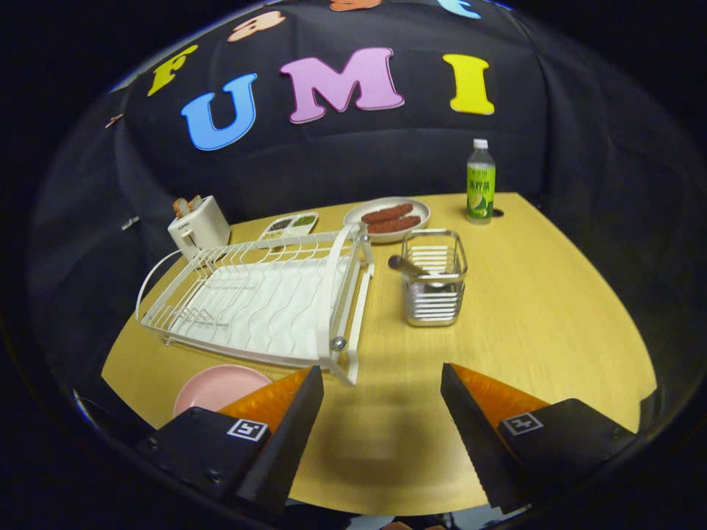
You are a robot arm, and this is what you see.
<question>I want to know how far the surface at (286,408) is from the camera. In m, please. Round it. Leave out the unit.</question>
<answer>0.09</answer>
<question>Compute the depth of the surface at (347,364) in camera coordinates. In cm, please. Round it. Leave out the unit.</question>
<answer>27</answer>
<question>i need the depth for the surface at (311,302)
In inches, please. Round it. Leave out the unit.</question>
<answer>15</answer>
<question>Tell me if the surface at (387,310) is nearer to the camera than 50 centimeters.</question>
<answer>Yes.</answer>
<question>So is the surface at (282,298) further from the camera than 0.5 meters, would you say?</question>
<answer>No.</answer>
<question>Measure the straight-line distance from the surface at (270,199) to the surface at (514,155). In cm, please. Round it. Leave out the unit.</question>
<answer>86</answer>
